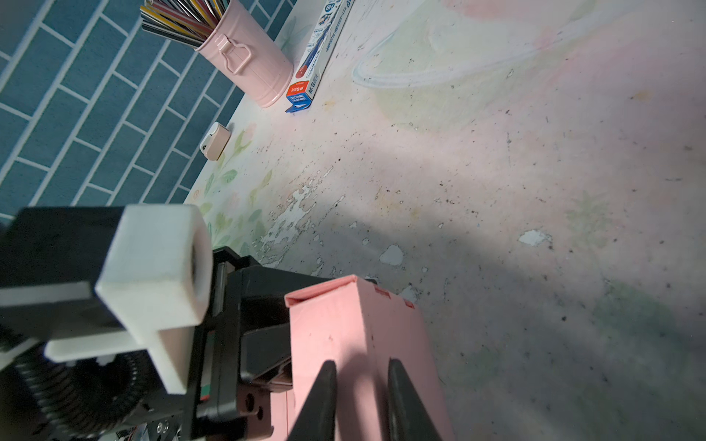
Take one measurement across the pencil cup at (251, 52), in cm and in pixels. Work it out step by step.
True size: about 8.6 cm
Opposite edges: (229, 79), (267, 35)
Size in the image = sqrt((267 - 229)^2 + (79 - 35)^2) = 58 px
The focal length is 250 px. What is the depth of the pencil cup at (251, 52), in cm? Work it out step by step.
Depth = focal length * true size / size in the image = 250 * 8.6 / 58 = 37.1 cm
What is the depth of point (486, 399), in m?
0.152
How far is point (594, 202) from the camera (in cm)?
15.4
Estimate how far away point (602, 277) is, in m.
0.141
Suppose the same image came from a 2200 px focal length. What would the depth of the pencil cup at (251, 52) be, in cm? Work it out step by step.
Depth = focal length * true size / size in the image = 2200 * 8.6 / 58 = 326.2 cm
